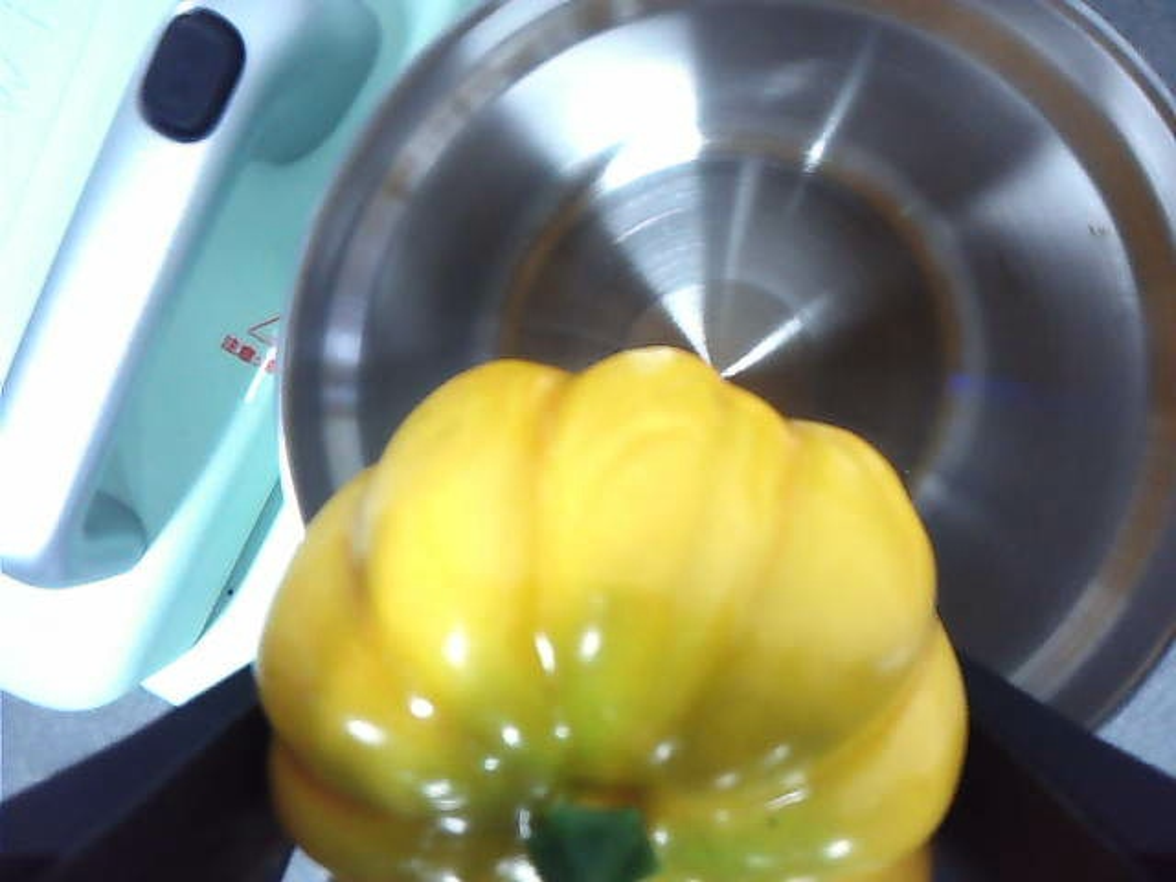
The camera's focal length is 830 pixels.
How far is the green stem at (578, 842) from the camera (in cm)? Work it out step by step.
Actual size ≈ 1.0 cm
Opposite edges: (528, 842), (651, 842)
Size in the image = 651 - 528 = 123 px
Distance = focal length * actual size / size in the image = 830 * 1.0 / 123 = 6.7 cm
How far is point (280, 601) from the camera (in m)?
0.080
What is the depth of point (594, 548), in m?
0.070
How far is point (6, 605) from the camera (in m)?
0.210
